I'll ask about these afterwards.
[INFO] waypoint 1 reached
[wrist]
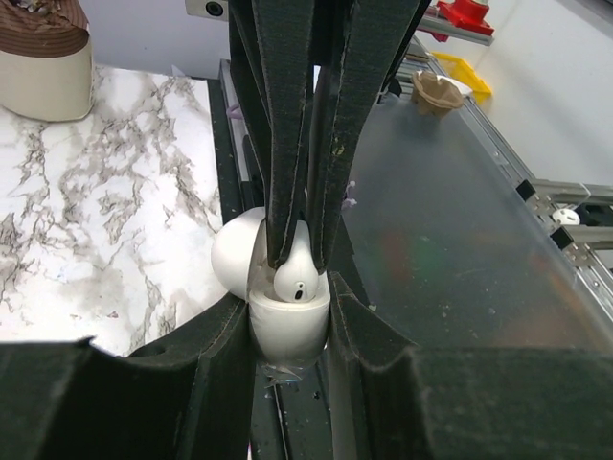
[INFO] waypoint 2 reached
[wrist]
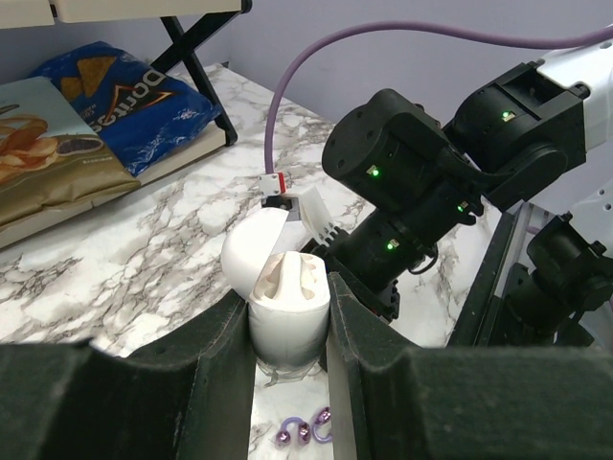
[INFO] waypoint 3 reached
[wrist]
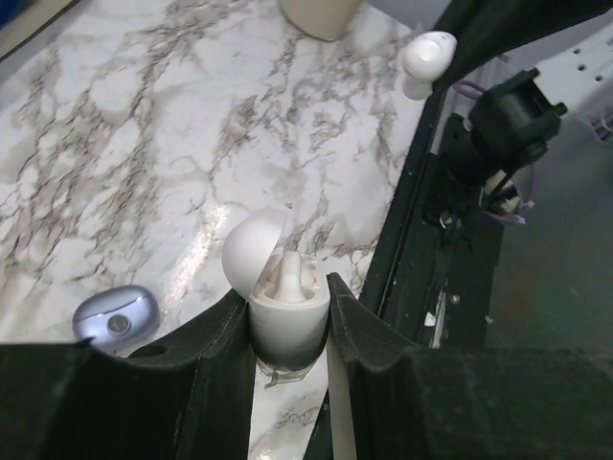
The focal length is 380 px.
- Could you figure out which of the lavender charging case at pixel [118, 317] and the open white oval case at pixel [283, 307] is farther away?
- The lavender charging case.
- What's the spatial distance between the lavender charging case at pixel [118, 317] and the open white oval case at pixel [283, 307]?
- 246 millimeters.
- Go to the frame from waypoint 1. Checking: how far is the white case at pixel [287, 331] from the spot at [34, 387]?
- 70 millimeters.
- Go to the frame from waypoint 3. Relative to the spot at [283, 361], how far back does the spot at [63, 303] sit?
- 206 millimeters.
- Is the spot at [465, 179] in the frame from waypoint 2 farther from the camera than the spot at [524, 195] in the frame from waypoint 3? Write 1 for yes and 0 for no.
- 0
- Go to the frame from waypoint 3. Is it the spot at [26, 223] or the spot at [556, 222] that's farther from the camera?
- The spot at [556, 222].
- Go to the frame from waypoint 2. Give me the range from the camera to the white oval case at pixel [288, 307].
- 100 millimeters.
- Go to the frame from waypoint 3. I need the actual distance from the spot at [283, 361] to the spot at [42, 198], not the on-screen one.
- 339 millimeters.
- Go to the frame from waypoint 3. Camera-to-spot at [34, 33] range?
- 402 millimeters.
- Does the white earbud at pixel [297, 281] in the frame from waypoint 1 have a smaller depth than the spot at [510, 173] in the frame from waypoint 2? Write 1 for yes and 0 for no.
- 1
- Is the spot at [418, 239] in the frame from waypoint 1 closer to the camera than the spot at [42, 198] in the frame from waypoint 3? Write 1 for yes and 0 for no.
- 0
